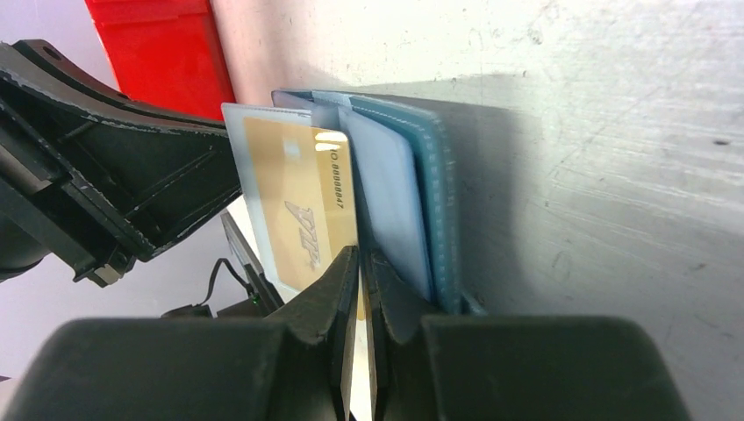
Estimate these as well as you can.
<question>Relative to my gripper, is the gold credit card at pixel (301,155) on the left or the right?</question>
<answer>Left, no doubt.</answer>
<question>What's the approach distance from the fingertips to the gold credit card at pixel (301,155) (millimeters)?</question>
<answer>That'd be 25 millimeters.</answer>
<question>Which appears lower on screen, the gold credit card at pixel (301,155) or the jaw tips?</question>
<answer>In the photo, the jaw tips appear lower than the gold credit card at pixel (301,155).</answer>
